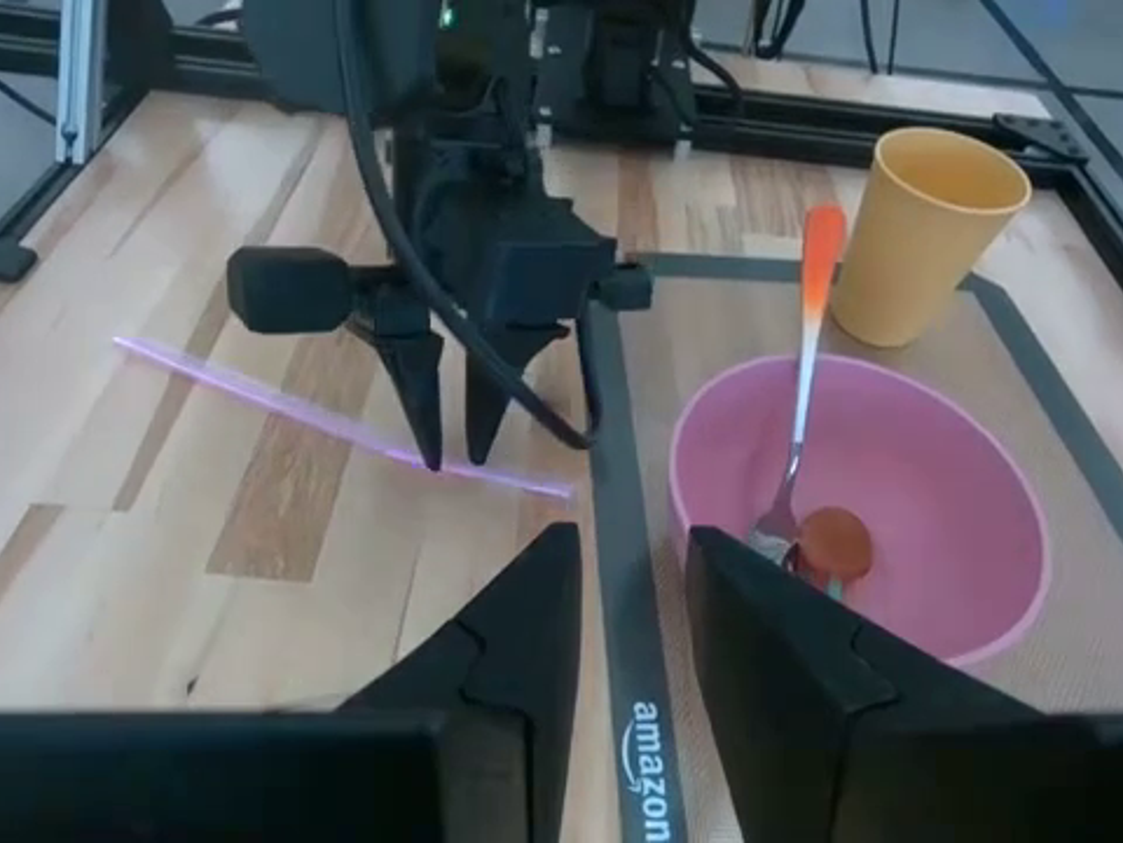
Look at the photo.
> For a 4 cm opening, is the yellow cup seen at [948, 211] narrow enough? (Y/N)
N
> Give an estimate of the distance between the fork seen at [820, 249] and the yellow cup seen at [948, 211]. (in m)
0.090 m
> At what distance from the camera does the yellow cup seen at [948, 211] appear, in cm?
The yellow cup seen at [948, 211] sits about 37.8 cm away.
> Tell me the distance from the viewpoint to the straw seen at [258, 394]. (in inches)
The straw seen at [258, 394] sits about 15.6 in away.
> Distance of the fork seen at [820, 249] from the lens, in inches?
Approximately 13.4 in.
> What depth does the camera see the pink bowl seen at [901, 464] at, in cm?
About 35.0 cm from the camera.
